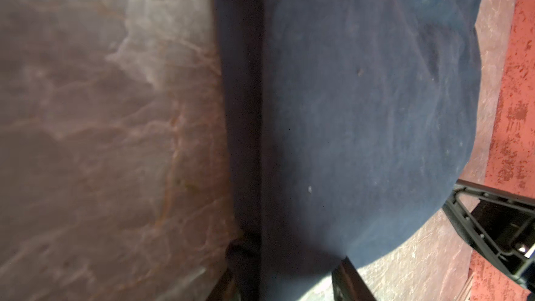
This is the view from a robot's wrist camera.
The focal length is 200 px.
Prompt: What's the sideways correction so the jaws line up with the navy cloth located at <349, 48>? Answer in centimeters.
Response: Right 2.3 cm.

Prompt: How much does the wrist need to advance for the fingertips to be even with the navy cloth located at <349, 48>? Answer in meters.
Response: Approximately 0.023 m.

